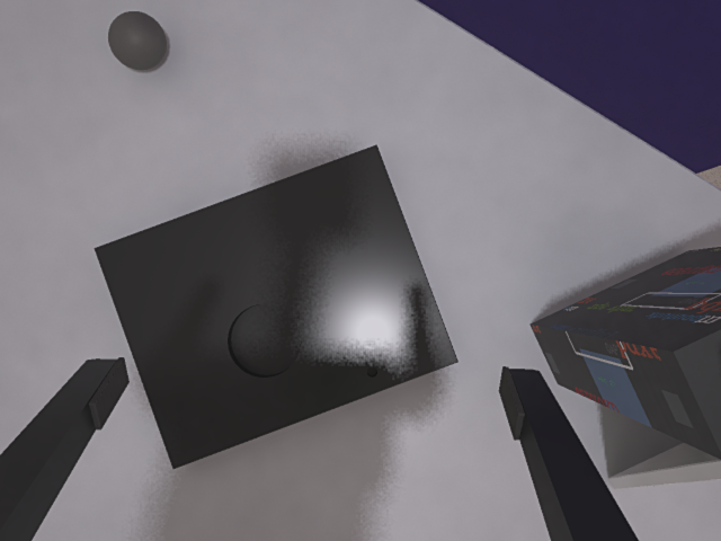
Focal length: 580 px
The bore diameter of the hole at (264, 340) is 4.0 centimeters.
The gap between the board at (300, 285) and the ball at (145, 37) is 8.4 centimeters.
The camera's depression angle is 88 degrees.
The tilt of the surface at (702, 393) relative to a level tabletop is 0 degrees.
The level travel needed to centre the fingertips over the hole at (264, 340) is 4.2 centimeters.
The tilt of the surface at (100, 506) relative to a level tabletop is 0 degrees.
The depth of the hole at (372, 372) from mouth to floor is 0.7 centimeters.
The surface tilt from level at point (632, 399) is 90 degrees.
